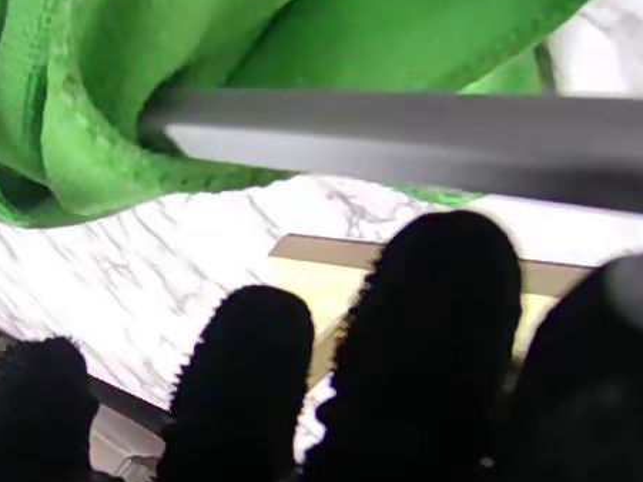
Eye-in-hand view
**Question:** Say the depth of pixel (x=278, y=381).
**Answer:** I'd say 127 millimetres.

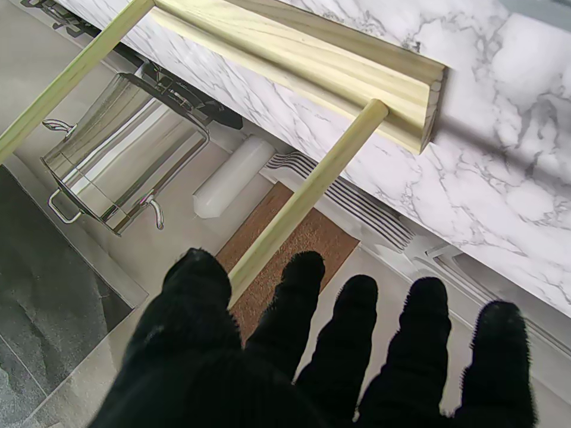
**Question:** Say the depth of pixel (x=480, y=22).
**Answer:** I'd say 139 millimetres.

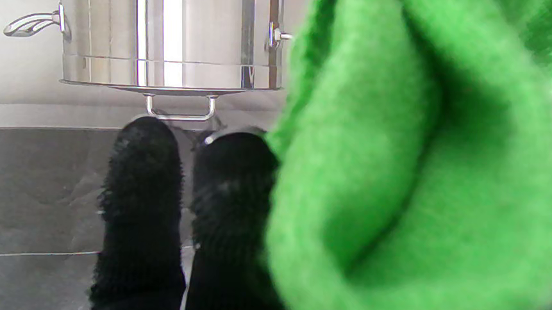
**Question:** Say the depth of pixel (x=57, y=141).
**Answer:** I'd say 479 millimetres.

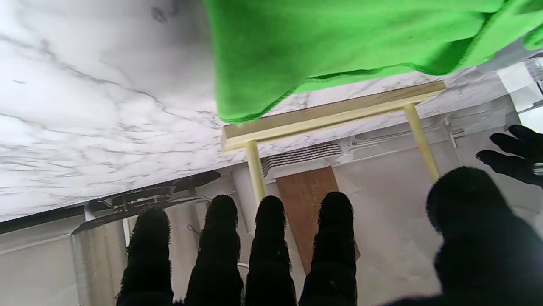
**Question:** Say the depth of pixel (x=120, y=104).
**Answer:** I'd say 153 millimetres.

